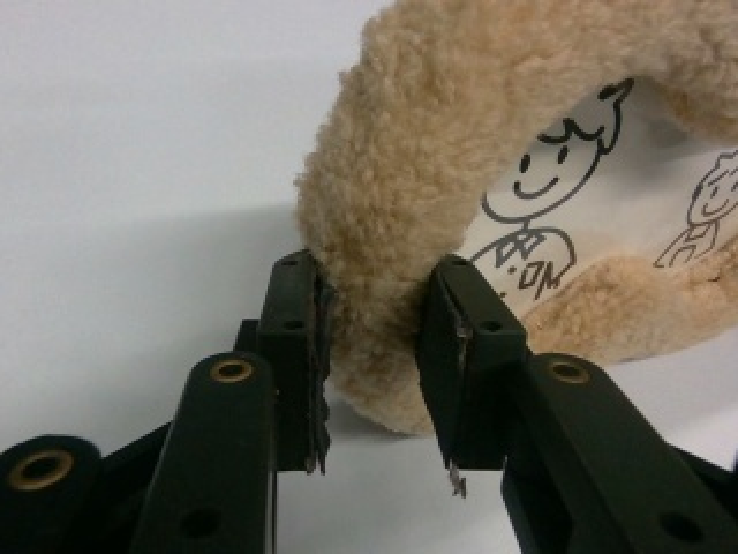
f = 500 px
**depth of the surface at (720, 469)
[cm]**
In this image, the depth of the surface at (720, 469) is roughly 6.9 cm.

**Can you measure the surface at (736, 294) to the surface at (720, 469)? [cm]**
The estimated distance from the surface at (720, 469) to the surface at (736, 294) is 15.2 cm.

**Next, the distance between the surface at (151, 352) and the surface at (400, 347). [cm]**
The surface at (151, 352) and the surface at (400, 347) sit about 8.4 cm from each other.

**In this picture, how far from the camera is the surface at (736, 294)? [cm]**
The distance from the camera to the surface at (736, 294) is 19.2 cm.

